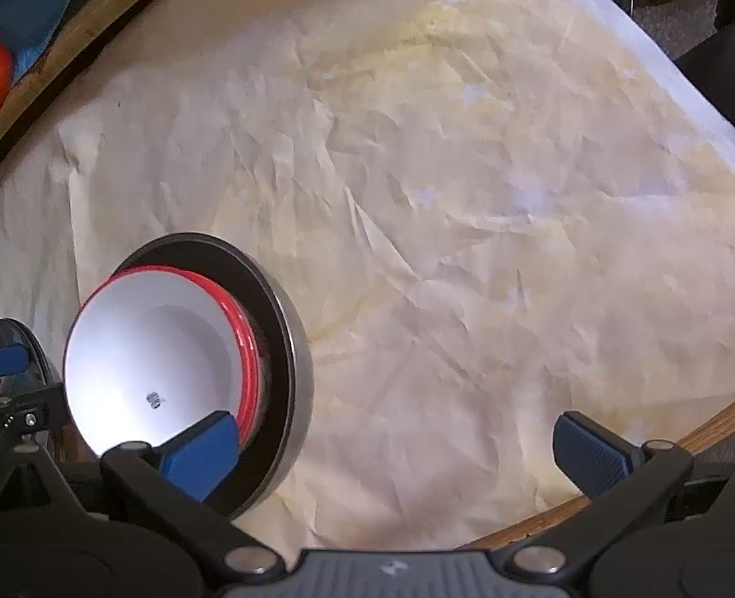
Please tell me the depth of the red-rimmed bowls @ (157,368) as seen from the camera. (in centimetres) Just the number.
17.4

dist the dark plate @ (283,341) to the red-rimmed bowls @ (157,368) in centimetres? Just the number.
5.1

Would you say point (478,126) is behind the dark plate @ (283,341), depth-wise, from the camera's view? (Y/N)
Y.

